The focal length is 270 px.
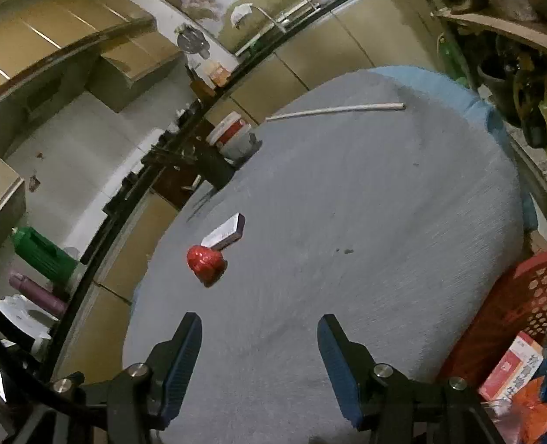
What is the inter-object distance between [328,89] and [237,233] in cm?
45.3

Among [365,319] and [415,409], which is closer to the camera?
[415,409]

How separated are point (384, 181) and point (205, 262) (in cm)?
27.7

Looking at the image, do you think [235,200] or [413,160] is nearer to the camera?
[413,160]

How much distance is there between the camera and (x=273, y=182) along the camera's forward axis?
1.575ft

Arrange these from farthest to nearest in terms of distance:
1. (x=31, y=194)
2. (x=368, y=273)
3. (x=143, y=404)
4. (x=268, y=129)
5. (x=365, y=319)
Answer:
(x=31, y=194), (x=268, y=129), (x=368, y=273), (x=365, y=319), (x=143, y=404)

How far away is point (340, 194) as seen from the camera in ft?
1.058

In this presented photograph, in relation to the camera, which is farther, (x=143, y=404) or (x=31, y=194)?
(x=31, y=194)

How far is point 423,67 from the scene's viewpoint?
1178 millimetres

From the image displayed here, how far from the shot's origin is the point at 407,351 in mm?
153

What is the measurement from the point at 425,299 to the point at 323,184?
0.739 feet

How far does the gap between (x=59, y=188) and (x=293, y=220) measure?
1421 millimetres

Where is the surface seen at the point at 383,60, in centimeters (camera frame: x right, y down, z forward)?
(63.2, -93.0, 123.0)

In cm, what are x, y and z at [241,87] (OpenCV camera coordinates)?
(-19.0, -86.6, 155.1)

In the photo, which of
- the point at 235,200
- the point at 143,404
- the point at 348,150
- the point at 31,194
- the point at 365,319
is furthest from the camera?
the point at 31,194

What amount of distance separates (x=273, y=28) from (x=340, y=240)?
6.605 ft

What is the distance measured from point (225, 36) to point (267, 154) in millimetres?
1792

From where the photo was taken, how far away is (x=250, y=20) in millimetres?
1528

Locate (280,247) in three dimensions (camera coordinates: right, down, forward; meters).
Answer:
(0.009, 0.033, 0.342)

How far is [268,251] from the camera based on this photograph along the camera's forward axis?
0.355 meters

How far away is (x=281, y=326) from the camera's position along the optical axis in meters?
0.252

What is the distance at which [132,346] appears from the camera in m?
0.478

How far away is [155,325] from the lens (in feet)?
1.507
